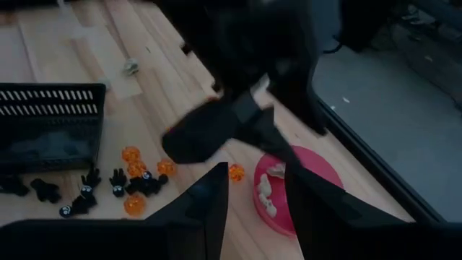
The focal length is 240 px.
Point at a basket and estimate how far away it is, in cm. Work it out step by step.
Location: (52, 113)
Endpoints: (52, 84), (52, 170)
Size in pixels = 170 - 84 = 86 px
Real size ≈ 11.0 cm
Distance from the camera = focal length × real size / size in pixels = 240 × 11.0 / 86 = 30.7 cm
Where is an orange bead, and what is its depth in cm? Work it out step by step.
Location: (166, 165)
Endpoints: (157, 167), (175, 167)
Size in pixels = 175 - 157 = 18 px
Real size ≈ 2.3 cm
Distance from the camera = focal length × real size / size in pixels = 240 × 2.3 / 18 = 30.7 cm
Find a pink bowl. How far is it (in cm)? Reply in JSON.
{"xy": [315, 163], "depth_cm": 32.3}
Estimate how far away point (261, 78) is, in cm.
17.7
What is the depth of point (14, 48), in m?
0.389
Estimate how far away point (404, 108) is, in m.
1.880
